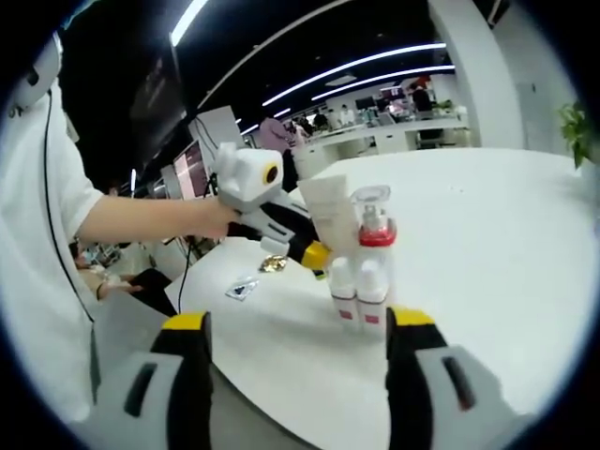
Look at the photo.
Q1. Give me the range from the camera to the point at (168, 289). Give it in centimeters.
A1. 48.8 cm

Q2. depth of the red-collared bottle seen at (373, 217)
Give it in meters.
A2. 0.176 m

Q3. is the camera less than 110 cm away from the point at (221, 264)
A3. yep

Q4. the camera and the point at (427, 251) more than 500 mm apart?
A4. nope

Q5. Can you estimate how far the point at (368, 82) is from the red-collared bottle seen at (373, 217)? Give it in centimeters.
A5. 569.7 cm

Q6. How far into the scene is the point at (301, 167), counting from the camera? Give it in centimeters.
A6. 302.0 cm

